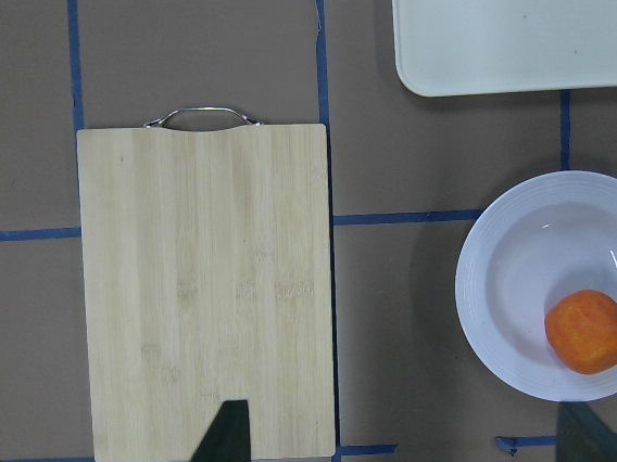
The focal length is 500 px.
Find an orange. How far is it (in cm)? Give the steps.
Location: (590, 332)
Edges: (567, 296), (612, 365)
Size in the image = √((612 - 567)² + (365 - 296)²) = 82 px
True size ≈ 7.2 cm
Depth = focal length × true size / size in the image = 500 × 7.2 / 82 = 43.9 cm
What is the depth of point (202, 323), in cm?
49.7
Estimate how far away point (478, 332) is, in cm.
48.4
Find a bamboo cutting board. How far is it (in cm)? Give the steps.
Location: (206, 251)
Edges: (86, 296), (331, 289)
Size in the image = √((331 - 86)² + (296 - 289)²) = 245 px
True size ≈ 24.0 cm
Depth = focal length × true size / size in the image = 500 × 24.0 / 245 = 49.0 cm
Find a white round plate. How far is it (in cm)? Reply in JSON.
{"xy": [561, 234], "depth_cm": 49.9}
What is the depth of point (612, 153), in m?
0.506
